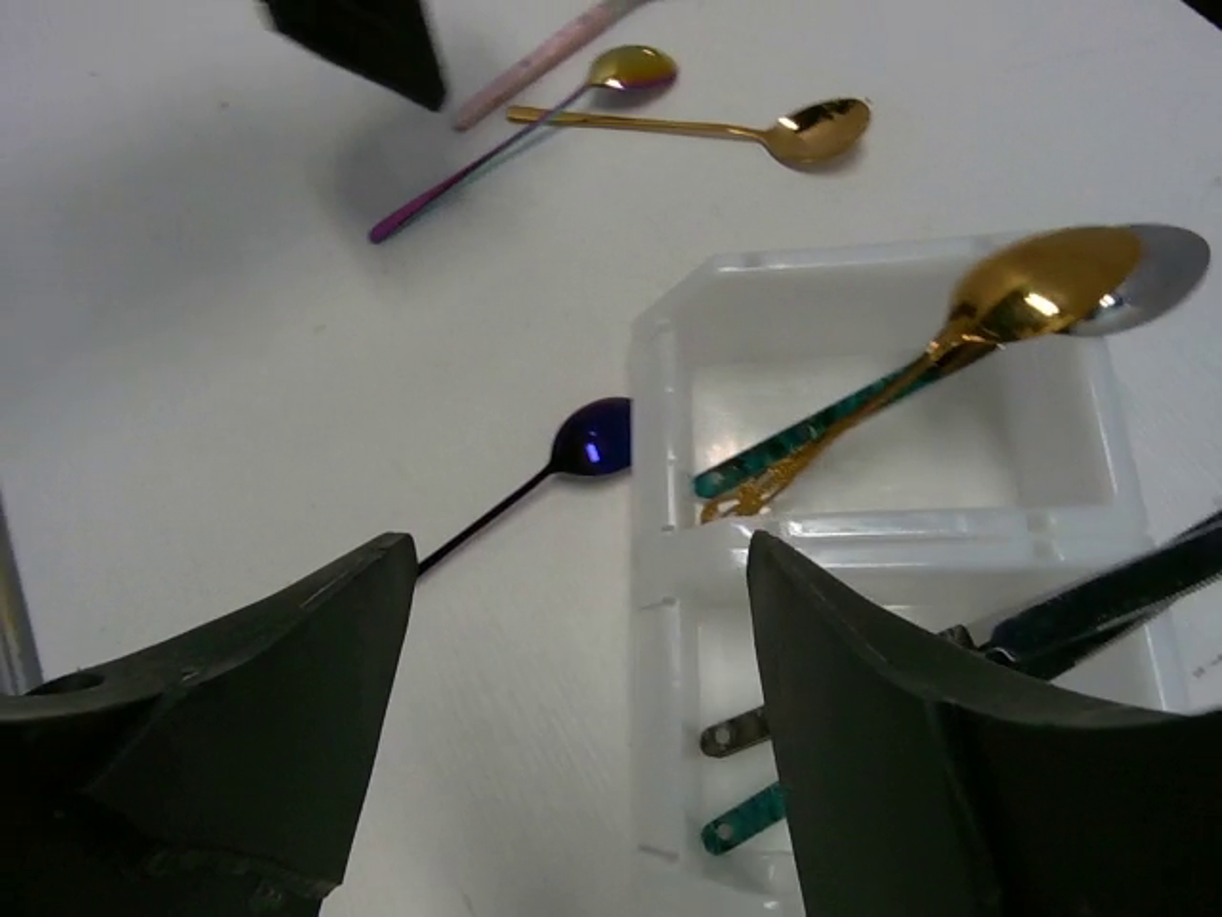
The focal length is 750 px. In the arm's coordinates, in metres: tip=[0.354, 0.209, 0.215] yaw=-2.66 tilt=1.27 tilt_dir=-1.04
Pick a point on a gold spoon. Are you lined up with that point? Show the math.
Gold spoon: pixel (1033, 287)
Spot straight below the gripper: (650, 661)
Error right in the picture ~ 0.149 m
Error up in the picture ~ 0.128 m
Picture right, in the arm's axes = (cos(yaw), sin(yaw)) = (cos(-2.66), sin(-2.66)) = (-0.886, -0.463)
Picture up, in the arm's axes = (-sin(yaw), cos(yaw)) = (0.463, -0.886)
Move = error right * picture right + error up * picture up = 0.149 * (-0.886, -0.463) + 0.128 * (0.463, -0.886) = (-0.073, -0.182) m
New position = tip + move = (0.354, 0.209) + (-0.073, -0.182) = (0.281, 0.027) m
Distance to move = sqrt((-0.073)**2 + (-0.182)**2) = 0.196 m
Lined up (within 0.02 m)? 0.196 >= 0.02, so no
